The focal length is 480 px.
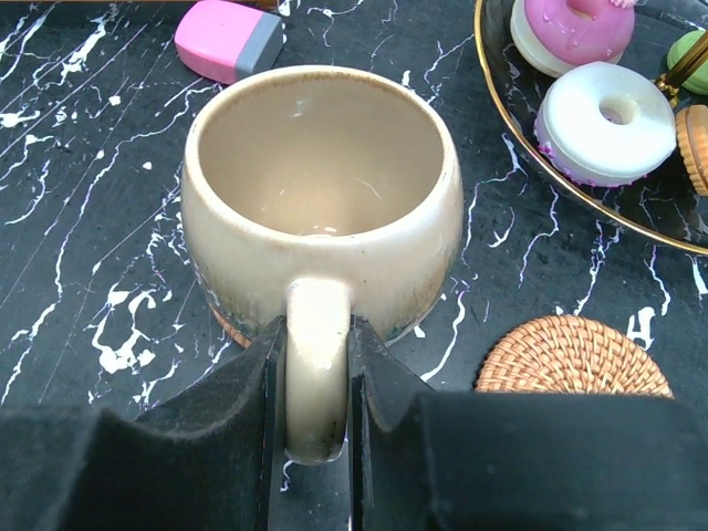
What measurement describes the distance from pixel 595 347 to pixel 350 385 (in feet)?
0.605

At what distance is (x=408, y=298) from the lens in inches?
5.93

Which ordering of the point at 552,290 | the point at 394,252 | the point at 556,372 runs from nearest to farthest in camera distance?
1. the point at 394,252
2. the point at 556,372
3. the point at 552,290

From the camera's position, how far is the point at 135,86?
27.2 cm

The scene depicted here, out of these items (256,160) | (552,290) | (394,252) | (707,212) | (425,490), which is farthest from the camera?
(707,212)

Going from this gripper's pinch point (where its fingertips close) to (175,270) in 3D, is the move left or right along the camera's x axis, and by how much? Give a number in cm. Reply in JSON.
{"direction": "left", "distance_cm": 7.7}

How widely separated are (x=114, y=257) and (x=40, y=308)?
4.1 centimetres

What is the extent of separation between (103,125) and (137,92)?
0.091ft

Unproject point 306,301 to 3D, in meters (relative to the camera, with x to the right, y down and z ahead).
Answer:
(-0.013, 0.010, 0.131)

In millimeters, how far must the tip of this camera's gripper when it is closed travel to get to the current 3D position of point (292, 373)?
53

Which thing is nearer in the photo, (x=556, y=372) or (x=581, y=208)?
(x=556, y=372)

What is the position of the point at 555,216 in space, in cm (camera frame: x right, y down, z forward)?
(11.0, -2.7, 26.3)

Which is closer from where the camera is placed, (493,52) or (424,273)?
(424,273)

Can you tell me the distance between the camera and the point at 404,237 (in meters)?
0.139

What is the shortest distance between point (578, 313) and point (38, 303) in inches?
10.45

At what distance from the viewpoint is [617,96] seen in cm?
25.1

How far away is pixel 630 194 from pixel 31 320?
1.043ft

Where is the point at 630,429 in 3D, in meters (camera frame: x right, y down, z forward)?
(0.019, 0.012, 0.034)

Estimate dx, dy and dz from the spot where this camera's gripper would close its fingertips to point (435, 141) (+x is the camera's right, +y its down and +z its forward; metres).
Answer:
(0.038, -0.061, 0.013)

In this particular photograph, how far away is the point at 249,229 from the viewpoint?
0.132 m

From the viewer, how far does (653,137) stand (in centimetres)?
24.4

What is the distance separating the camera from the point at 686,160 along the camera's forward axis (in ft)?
0.806

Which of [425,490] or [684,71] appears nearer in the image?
[425,490]

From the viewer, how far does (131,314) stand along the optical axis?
0.742 ft

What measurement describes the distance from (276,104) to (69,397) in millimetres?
159

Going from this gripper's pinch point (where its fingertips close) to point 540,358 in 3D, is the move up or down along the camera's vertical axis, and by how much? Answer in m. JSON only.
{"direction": "down", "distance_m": 0.025}

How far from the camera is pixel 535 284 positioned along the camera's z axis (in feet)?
0.812
